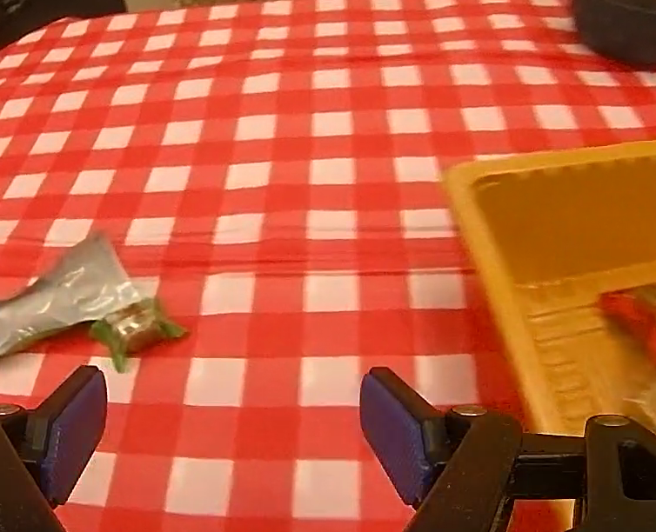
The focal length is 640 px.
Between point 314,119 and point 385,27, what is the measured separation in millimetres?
166

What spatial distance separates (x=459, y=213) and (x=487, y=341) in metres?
0.07

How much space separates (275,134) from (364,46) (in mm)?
150

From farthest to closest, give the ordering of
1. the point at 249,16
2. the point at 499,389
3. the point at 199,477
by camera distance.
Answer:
the point at 249,16 → the point at 499,389 → the point at 199,477

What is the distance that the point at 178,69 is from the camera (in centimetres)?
52.8

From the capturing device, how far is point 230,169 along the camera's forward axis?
0.42m

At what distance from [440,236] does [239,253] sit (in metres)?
0.11

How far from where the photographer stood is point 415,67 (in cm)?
49.8

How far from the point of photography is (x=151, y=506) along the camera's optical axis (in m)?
0.26

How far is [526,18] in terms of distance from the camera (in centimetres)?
56.3

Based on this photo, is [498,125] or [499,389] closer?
[499,389]

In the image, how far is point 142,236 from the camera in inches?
15.00

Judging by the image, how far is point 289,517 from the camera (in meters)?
0.26

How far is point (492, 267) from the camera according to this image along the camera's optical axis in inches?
10.25

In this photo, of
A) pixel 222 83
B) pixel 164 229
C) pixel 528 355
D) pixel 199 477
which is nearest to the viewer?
pixel 528 355

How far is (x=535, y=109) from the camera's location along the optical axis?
455 mm

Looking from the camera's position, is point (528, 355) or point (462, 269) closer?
point (528, 355)

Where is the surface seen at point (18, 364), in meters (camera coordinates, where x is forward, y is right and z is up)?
(0.315, -0.162, -0.055)

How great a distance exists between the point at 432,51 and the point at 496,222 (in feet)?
0.83

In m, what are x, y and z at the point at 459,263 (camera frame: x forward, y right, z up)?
(0.350, 0.072, 0.001)

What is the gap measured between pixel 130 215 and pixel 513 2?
1.421 feet

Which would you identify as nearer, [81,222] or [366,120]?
[81,222]

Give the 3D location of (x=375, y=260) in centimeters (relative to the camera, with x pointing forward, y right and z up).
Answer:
(35.6, 2.6, 0.3)
